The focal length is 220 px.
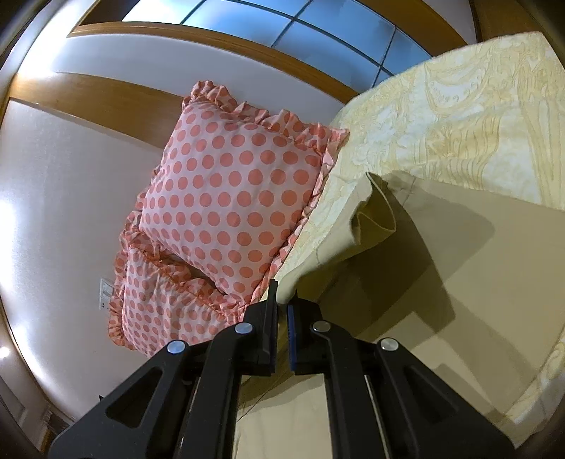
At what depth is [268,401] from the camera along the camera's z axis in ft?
0.661

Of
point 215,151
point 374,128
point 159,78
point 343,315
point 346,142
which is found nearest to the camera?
point 343,315

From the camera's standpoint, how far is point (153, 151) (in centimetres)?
53.0

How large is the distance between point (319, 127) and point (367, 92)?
13.2 cm

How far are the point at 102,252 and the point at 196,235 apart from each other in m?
0.481

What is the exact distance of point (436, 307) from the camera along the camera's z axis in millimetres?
95

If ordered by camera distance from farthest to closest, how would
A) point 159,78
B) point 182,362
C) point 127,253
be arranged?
point 127,253 → point 159,78 → point 182,362

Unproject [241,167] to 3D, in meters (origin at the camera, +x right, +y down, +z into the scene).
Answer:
(-0.079, -0.119, 0.399)

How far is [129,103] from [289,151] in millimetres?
546

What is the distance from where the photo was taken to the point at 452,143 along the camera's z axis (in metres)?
0.113

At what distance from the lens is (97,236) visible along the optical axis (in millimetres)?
555

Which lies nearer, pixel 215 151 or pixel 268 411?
pixel 268 411

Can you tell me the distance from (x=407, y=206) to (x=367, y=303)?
3.31 inches

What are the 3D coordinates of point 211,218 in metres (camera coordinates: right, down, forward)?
(-0.143, -0.023, 0.423)

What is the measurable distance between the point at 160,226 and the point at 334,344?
508 millimetres

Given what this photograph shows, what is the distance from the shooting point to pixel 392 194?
6.96 inches

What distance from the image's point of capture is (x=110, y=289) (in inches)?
23.47

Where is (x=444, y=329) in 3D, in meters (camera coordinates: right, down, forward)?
(0.086, 0.053, 0.082)

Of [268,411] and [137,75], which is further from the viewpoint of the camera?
[137,75]

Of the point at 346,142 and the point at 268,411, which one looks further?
the point at 346,142

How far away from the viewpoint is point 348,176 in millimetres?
281

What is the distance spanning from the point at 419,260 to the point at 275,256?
34.2cm

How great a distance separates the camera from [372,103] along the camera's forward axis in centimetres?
28.4
